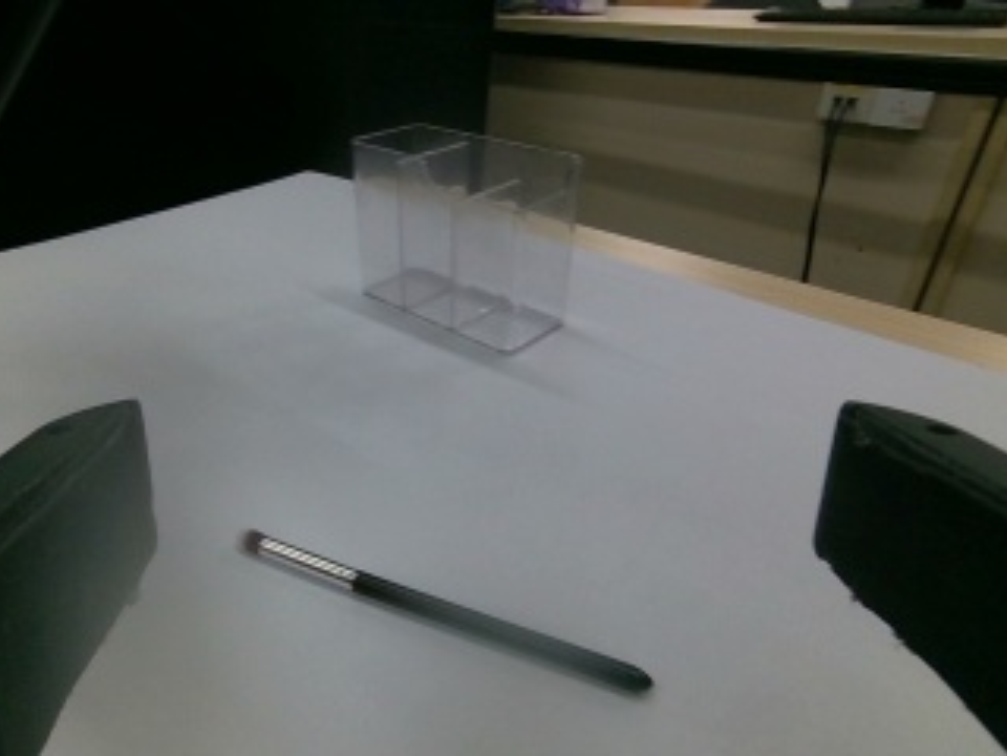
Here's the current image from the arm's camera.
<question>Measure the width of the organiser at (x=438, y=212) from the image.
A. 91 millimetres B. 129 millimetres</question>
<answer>B. 129 millimetres</answer>
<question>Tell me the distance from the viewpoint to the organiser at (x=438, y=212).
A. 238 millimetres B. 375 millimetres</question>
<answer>B. 375 millimetres</answer>
